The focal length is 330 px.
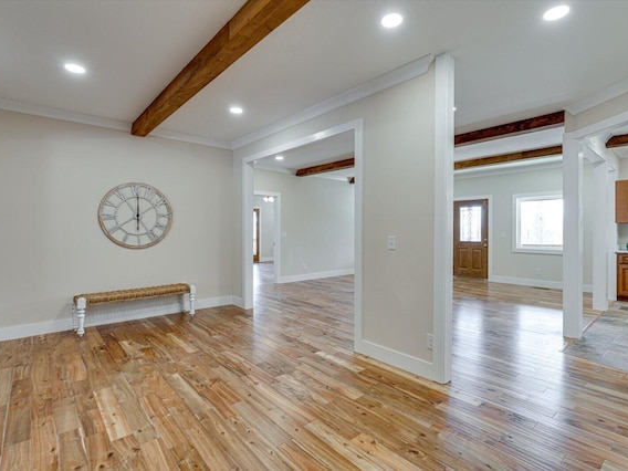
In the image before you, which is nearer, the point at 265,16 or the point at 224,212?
the point at 265,16

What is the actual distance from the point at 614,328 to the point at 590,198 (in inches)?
137

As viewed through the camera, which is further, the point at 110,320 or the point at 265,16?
the point at 110,320

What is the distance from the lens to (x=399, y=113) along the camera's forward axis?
2957 mm

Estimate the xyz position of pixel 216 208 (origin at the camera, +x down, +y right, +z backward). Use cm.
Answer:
(-44, -160, -550)

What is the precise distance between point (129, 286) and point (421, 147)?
167 inches

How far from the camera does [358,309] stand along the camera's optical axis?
3.36m

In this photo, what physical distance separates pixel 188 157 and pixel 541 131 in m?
5.05

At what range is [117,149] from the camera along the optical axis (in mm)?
4610

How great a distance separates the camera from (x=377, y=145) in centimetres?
316

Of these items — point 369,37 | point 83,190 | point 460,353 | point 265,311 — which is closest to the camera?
point 369,37

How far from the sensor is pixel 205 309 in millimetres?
5293

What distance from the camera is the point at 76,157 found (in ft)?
14.2

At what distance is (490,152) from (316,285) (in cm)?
438

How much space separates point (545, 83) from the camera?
125 inches

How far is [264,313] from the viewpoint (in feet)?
16.5

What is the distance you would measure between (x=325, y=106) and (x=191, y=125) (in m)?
2.04

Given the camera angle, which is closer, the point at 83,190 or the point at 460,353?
the point at 460,353

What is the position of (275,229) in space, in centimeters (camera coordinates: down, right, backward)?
(-14, -89, -790)

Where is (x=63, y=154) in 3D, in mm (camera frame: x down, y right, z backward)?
(-1013, -3118, -4230)

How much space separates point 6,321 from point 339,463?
4223mm

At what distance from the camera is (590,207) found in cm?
661

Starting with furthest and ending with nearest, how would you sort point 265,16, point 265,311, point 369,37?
point 265,311 → point 369,37 → point 265,16
